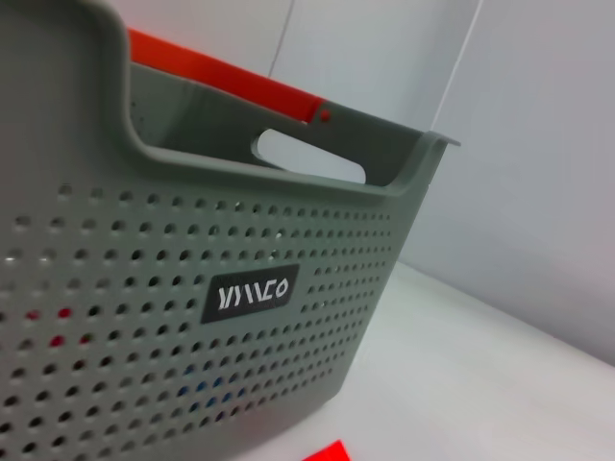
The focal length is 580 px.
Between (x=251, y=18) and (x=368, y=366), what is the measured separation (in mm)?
327

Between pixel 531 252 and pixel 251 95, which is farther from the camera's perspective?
pixel 531 252

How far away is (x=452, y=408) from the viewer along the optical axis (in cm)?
46.9

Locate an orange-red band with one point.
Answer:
[221, 73]

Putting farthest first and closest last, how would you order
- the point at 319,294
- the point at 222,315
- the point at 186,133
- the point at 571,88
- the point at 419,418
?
the point at 571,88
the point at 186,133
the point at 419,418
the point at 319,294
the point at 222,315

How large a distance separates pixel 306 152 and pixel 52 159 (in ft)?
1.84

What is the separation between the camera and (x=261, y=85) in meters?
0.49

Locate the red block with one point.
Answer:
(326,451)

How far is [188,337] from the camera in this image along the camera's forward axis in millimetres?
234

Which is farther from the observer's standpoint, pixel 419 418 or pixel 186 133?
pixel 186 133

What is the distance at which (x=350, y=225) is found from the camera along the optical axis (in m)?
0.30

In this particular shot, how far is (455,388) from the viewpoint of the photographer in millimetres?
511

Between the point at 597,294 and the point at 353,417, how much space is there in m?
0.52

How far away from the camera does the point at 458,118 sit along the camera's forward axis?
865mm

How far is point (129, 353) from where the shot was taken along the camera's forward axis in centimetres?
21.3

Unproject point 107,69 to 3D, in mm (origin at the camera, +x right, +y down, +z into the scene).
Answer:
(-52, -44, 158)

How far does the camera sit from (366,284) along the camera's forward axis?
0.35 meters

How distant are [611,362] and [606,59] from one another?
1.297 feet

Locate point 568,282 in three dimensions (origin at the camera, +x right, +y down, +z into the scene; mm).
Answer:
(361, 65, 800)
